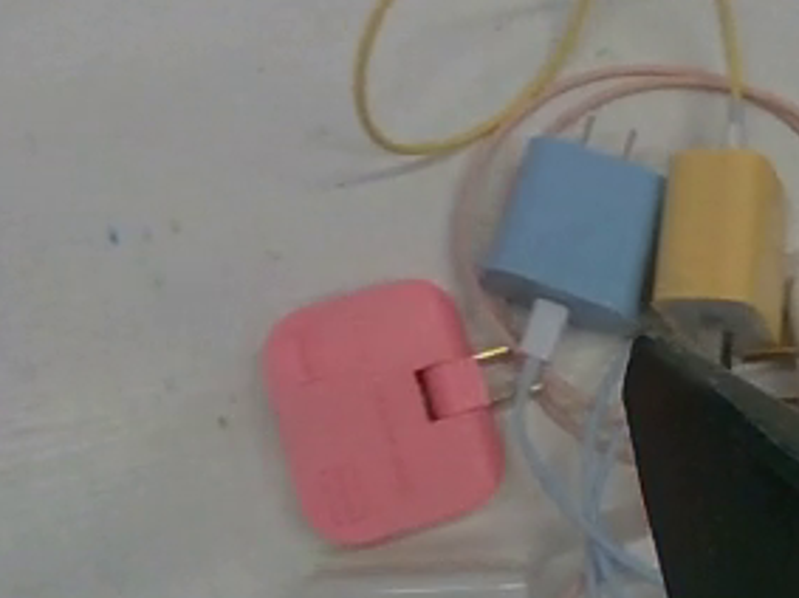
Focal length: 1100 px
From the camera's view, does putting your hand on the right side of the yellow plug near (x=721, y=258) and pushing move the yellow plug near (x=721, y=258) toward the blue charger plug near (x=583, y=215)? yes
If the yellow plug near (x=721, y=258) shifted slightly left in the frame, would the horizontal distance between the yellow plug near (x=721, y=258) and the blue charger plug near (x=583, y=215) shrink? yes
